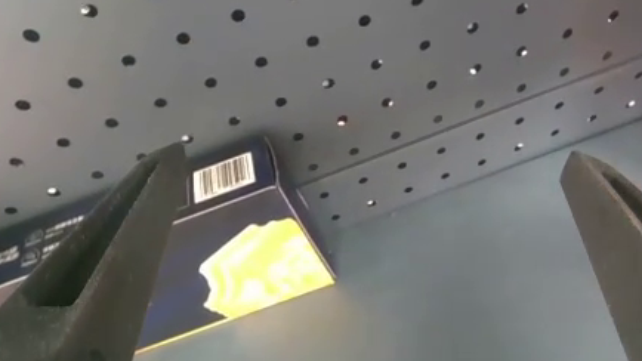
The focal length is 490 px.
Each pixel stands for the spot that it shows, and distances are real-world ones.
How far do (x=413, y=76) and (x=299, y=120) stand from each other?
0.06 m

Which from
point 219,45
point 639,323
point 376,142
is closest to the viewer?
point 639,323

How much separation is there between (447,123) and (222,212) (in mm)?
137

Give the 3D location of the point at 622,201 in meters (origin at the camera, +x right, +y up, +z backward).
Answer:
(0.064, -0.005, -0.099)

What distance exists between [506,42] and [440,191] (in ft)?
0.35

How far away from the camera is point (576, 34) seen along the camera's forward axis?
0.821ft

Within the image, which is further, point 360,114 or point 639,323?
point 360,114

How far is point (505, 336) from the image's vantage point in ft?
0.81

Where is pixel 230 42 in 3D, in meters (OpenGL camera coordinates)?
(-0.040, 0.061, -0.216)

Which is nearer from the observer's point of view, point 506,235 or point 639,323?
point 639,323

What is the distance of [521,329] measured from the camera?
24.7 centimetres

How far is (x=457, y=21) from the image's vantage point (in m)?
0.23

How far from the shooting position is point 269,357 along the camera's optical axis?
0.915 feet

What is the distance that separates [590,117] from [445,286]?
0.14 metres

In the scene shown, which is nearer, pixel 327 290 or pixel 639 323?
pixel 639 323

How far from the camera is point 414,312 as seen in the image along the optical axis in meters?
0.27

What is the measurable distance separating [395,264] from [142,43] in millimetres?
185

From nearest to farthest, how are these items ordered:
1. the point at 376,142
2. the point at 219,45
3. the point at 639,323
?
the point at 639,323
the point at 219,45
the point at 376,142

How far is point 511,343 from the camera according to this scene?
245 millimetres

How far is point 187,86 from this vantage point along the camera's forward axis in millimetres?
227

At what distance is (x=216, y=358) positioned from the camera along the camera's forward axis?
287 mm

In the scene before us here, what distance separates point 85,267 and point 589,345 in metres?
0.24

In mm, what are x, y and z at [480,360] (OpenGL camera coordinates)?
(82, -93, -244)
